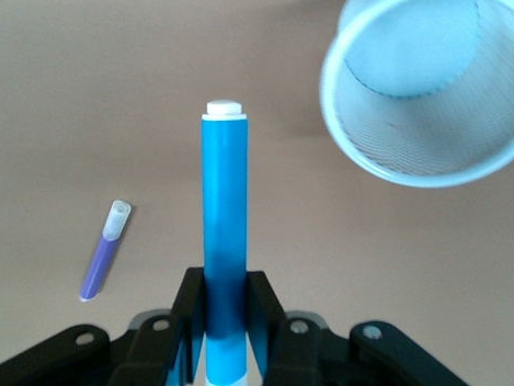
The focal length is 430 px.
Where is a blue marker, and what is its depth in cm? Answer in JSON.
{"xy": [225, 122], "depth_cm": 13.6}
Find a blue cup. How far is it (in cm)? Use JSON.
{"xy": [441, 75], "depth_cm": 25.9}
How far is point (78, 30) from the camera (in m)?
0.294
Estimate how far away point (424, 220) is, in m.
0.316
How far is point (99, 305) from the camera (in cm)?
43.0
